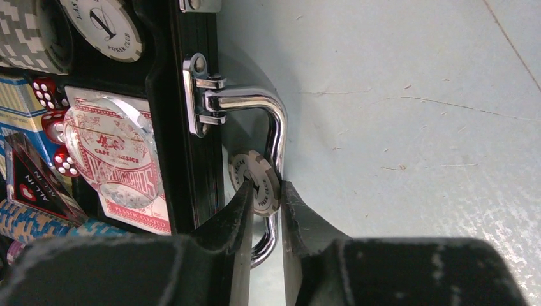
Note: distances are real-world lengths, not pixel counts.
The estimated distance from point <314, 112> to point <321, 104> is 0.5 cm.
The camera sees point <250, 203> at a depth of 10.7 cm.
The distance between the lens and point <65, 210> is 18.5 cm.
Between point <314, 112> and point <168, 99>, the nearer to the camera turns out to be point <168, 99>.
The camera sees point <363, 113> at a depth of 12.2 cm.
